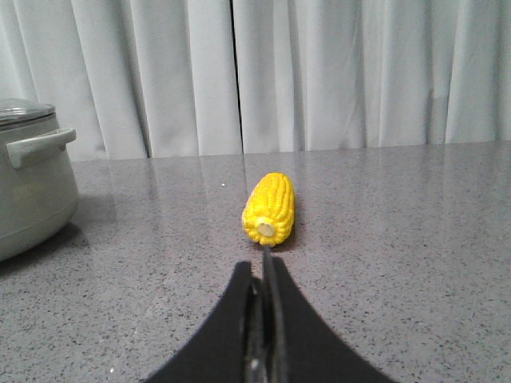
(1) Determine whether the gripper fingers lie to the left or right of the pot at pixel x=37, y=183 in image coordinates.
Solution: Right
(2) Assuming the fingertips can cover 50cm in a straight line, is the corn too far for them to reach?
Solution: No
